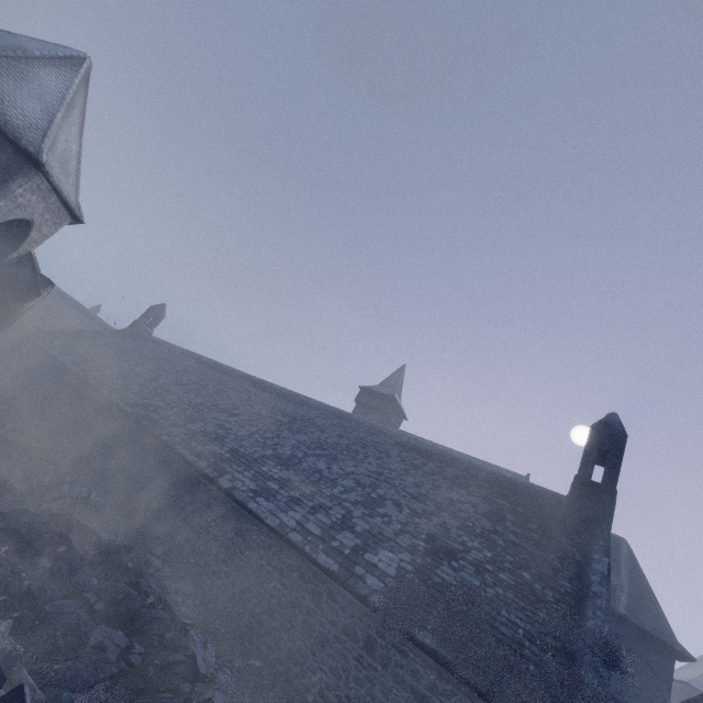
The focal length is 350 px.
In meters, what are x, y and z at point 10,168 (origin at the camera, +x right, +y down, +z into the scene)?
(-9.28, -4.98, 9.56)

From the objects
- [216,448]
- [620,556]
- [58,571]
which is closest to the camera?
[58,571]

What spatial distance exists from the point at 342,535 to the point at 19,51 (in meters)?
17.0

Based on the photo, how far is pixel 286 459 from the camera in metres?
14.6

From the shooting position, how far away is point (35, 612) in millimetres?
5750

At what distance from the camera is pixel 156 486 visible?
14.0 metres

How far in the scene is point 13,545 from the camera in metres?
7.05

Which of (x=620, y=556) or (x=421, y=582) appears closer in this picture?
(x=421, y=582)

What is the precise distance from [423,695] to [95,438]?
18.1 metres

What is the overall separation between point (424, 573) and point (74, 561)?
831cm

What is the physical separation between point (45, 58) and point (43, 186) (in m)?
4.15

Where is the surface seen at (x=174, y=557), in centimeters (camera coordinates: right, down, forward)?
(-589, 683, 1166)

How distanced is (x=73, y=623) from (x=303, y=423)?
12.9 meters

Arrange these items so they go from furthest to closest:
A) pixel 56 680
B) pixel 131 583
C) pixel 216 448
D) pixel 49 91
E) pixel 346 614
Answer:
pixel 216 448, pixel 49 91, pixel 346 614, pixel 131 583, pixel 56 680

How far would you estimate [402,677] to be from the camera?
24.8 feet

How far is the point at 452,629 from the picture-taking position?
7477 millimetres

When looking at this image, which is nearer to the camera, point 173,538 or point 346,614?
point 346,614

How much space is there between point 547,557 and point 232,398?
17476 mm

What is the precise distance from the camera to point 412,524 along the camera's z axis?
11.4 meters

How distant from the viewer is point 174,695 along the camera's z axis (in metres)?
5.47

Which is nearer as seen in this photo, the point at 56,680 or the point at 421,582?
the point at 56,680

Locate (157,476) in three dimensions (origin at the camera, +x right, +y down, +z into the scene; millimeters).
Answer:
(-7899, 5079, 14320)

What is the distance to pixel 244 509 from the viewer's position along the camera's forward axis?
11.5 m
